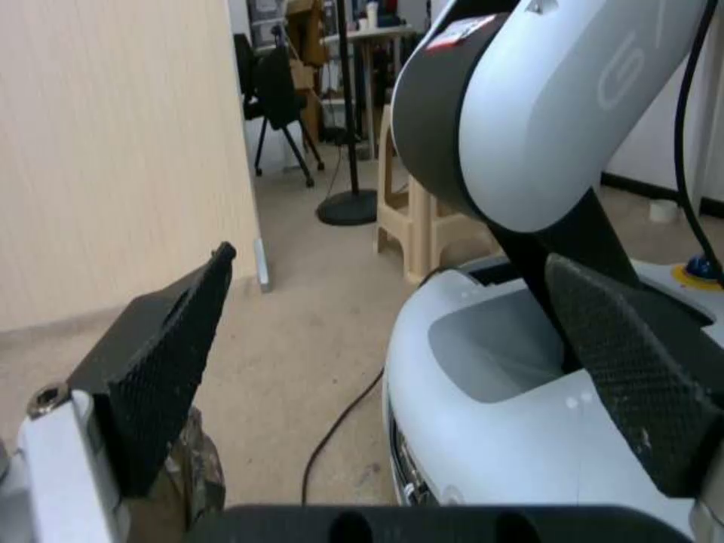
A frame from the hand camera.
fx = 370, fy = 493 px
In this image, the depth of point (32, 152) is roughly 106.8cm.
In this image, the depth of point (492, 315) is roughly 57.4cm.
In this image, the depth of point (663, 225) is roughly 138.8cm.
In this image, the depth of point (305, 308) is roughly 112.7cm.
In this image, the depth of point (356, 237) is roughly 156.9cm.
